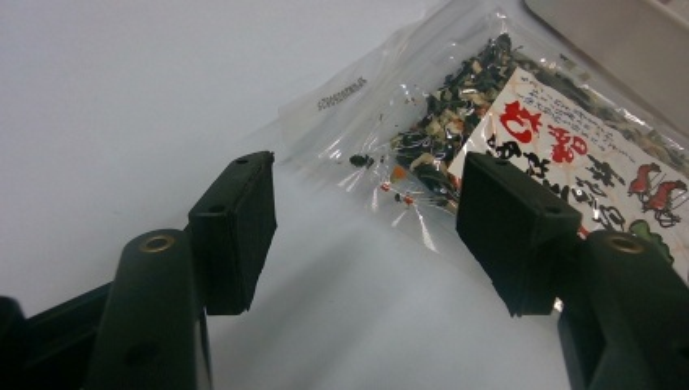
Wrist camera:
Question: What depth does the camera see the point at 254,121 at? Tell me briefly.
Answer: Depth: 17.2 centimeters.

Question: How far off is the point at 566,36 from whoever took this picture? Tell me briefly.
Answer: 25.2 centimeters or so.

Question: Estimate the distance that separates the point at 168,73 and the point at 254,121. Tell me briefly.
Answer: Roughly 5.0 centimeters.

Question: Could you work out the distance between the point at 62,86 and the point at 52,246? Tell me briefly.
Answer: About 7.7 centimeters.

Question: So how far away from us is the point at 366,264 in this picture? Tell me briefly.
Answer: About 15.1 centimeters.

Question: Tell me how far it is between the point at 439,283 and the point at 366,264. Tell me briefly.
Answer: approx 3.3 centimeters

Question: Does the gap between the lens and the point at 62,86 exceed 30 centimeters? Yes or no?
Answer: no

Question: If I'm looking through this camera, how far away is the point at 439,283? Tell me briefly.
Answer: Approximately 15.3 centimeters.

